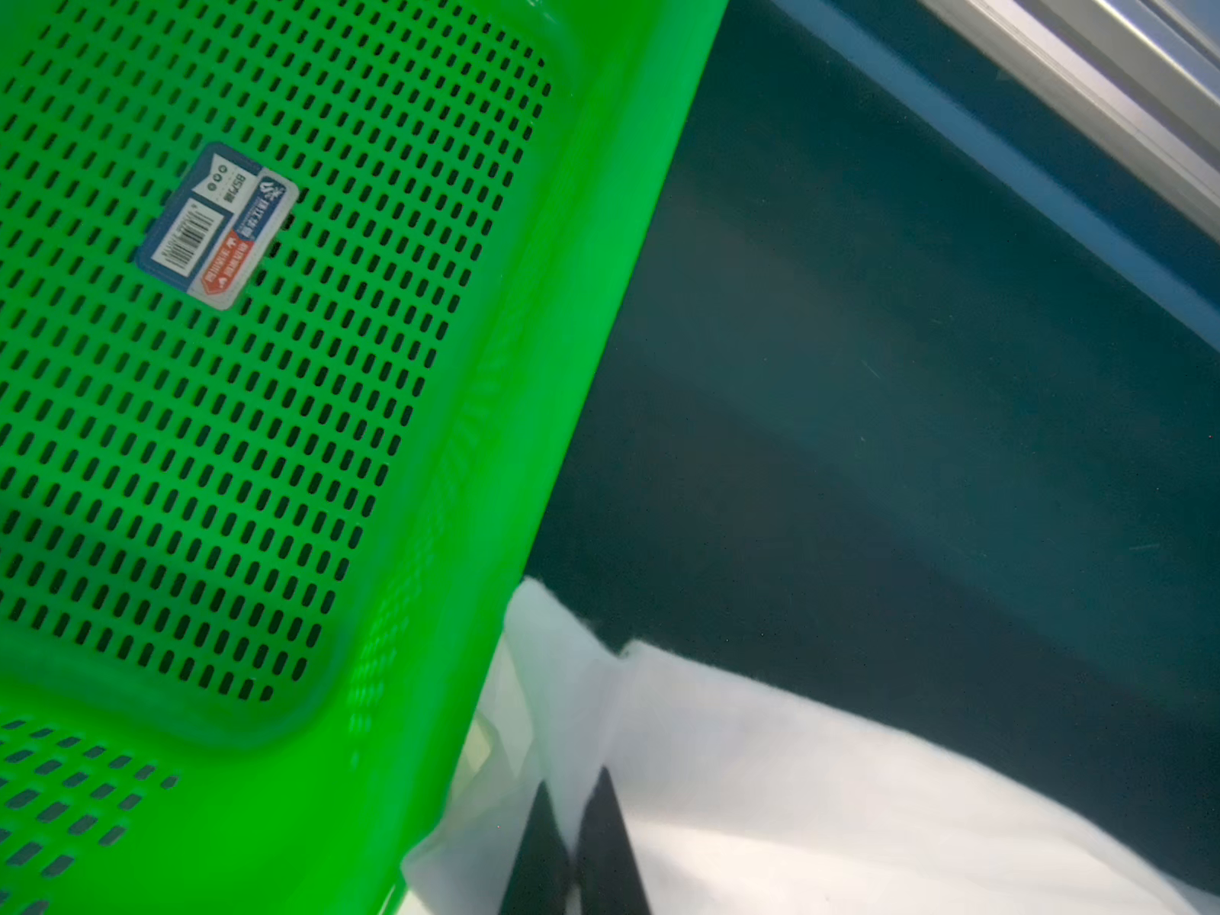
The longest measurement of the label sticker is around 2.1 inches.
From the viewpoint of this photo, the bright green perforated basket is 7.0 inches away.
A string stretched from the label sticker at (205, 245) to the bright green perforated basket at (190, 522) would measure 3.7 inches.
The label sticker appears at a camera distance of 7.3 inches.
